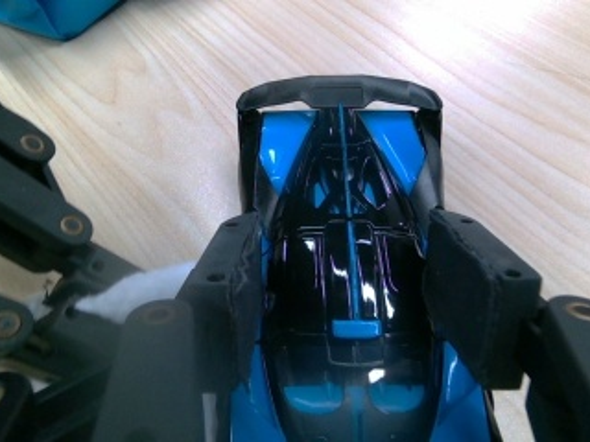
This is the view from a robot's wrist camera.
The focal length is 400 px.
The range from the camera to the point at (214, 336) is 0.065 m.
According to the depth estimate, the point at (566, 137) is 0.163 m from the camera.
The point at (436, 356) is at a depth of 0.089 m.
